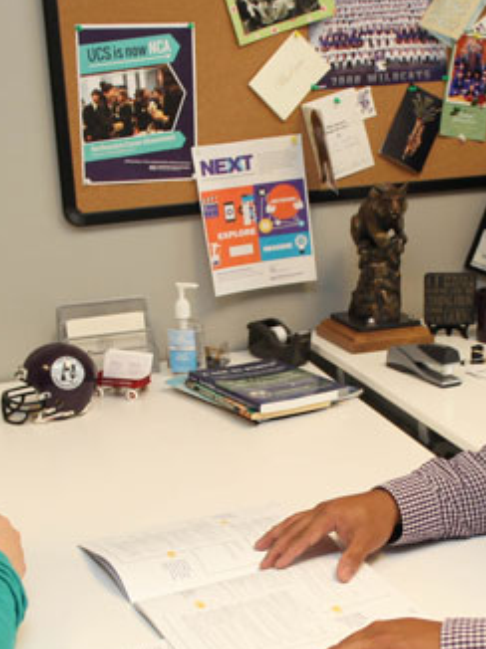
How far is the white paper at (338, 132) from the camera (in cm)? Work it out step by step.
Endpoints: (327, 94), (350, 177)
Physical span ≈ 18.3 cm
Apparent span = √((350 − 327)² + (177 − 94)²) = 86 px
Focal length ≈ 1030 px
Distance from the camera = focal length × physical span ÷ apparent span = 1030 × 18.3 ÷ 86 = 219.2 cm
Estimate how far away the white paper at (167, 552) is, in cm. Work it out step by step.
Endpoints: (88, 557), (278, 516)
Physical span ≈ 24.7 cm
Apparent span = √((278 − 88)² + (557 − 516)²) = 194 px
Distance from the camera = focal length × physical span ÷ apparent span = 1030 × 24.7 ÷ 194 = 131.1 cm
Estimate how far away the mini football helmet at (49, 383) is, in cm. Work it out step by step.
Endpoints: (3, 391), (96, 391)
Physical span ≈ 16.6 cm
Apparent span = 96 − 3 = 93 px
Distance from the camera = focal length × physical span ÷ apparent span = 1030 × 16.6 ÷ 93 = 183.8 cm
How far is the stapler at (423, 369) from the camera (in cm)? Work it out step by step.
Endpoints: (387, 351), (461, 381)
Physical span ≈ 15.2 cm
Apparent span = √((461 − 387)² + (381 − 351)²) = 80 px
Distance from the camera = focal length × physical span ÷ apparent span = 1030 × 15.2 ÷ 80 = 195.7 cm
